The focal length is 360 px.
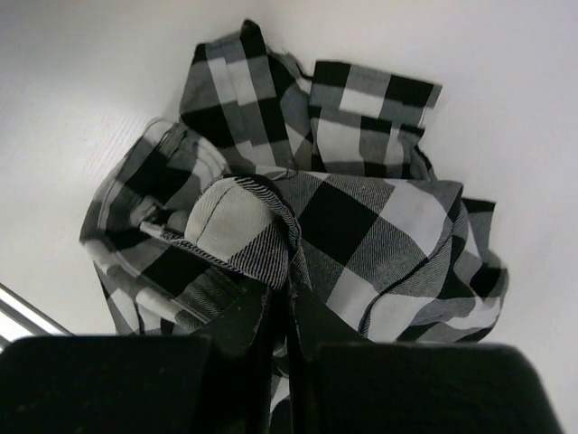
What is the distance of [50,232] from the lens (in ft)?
1.13

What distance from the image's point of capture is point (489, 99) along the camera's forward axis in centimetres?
33.6

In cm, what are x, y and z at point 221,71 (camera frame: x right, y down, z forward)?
(-5.9, -13.1, 31.2)

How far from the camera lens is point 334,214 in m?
0.20

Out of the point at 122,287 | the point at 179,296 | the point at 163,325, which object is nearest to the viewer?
the point at 179,296

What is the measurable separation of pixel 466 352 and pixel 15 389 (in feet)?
0.14

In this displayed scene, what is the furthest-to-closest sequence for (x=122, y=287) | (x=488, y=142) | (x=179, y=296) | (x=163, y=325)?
(x=488, y=142) → (x=163, y=325) → (x=122, y=287) → (x=179, y=296)

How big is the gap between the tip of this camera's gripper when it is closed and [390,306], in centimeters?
8.4

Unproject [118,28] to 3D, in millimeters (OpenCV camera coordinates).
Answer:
(-165, -186, 339)

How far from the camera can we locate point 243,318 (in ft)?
0.29

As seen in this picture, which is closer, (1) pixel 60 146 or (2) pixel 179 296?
(2) pixel 179 296

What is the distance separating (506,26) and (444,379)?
1.349 feet

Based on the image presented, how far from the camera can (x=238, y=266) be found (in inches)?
4.59

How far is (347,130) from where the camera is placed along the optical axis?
0.32 m

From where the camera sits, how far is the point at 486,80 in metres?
0.34

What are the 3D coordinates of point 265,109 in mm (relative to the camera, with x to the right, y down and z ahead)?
(-21, -102, 327)

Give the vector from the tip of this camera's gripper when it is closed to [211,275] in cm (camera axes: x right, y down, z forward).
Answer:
(-3.7, 0.9, 3.7)

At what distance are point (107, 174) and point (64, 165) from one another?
43 millimetres

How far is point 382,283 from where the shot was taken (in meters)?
0.20

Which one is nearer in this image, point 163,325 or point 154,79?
point 163,325

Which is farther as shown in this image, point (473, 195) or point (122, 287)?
point (473, 195)

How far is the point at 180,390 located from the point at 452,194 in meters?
0.23

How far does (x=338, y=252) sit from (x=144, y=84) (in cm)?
26.6

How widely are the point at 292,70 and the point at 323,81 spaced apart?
0.116 ft

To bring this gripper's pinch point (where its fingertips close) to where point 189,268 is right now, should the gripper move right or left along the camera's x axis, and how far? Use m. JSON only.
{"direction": "left", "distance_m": 0.051}

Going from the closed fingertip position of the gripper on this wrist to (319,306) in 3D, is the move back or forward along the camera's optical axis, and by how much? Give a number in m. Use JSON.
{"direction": "back", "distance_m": 0.052}

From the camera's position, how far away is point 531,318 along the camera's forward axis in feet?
1.12
